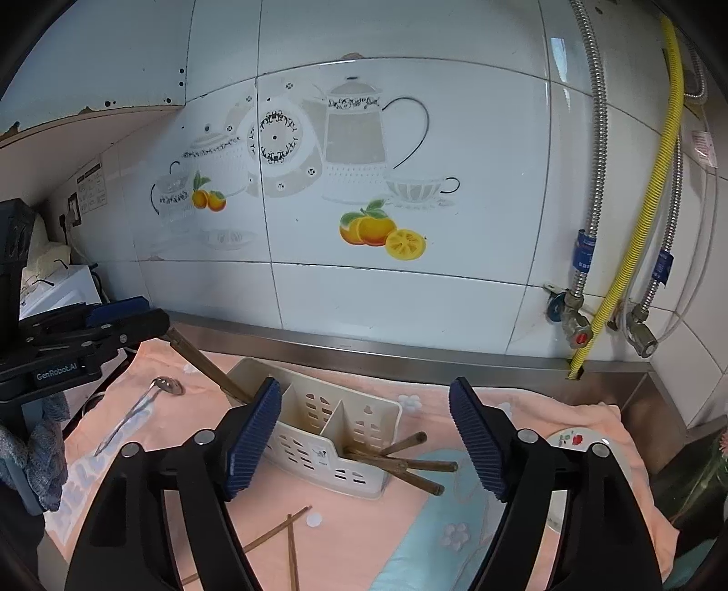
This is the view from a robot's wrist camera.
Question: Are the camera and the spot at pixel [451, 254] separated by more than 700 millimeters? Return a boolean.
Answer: False

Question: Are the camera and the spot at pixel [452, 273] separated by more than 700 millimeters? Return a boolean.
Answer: False

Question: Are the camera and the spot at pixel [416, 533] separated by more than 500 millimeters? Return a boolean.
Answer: False

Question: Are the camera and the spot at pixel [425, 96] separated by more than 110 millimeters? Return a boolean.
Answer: True

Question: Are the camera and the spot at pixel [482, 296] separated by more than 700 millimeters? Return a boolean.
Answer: False

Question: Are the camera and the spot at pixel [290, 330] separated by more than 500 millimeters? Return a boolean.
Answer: False

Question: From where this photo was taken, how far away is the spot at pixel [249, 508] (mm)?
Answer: 270 millimeters

